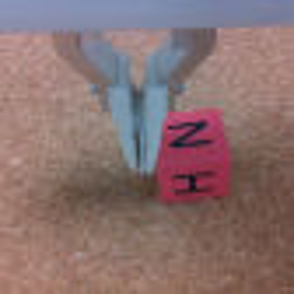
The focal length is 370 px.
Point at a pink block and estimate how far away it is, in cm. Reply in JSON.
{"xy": [190, 162], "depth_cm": 16.8}
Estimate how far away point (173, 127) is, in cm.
18.0
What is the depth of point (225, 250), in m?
0.18
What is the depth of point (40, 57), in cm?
28.7
